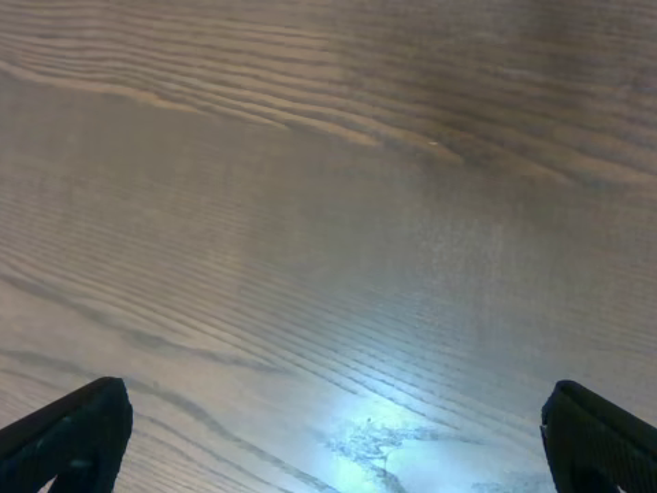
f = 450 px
### What distance separates the spot at pixel (244, 93) from the camera?
around 36.4 cm

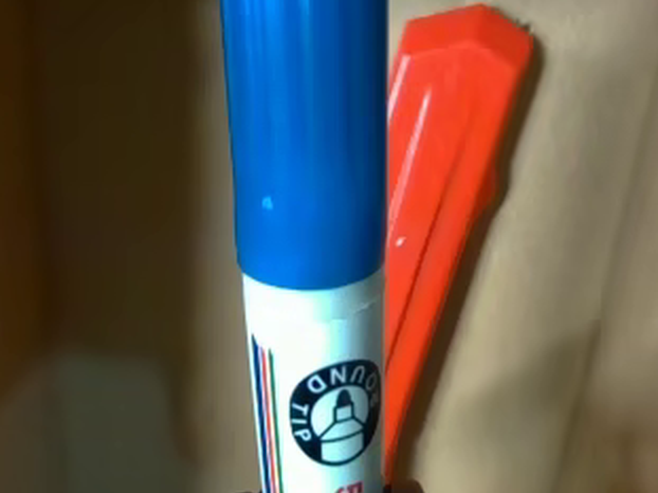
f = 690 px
### What distance separates the spot at pixel (582, 475) from the camera?
around 15.7 cm

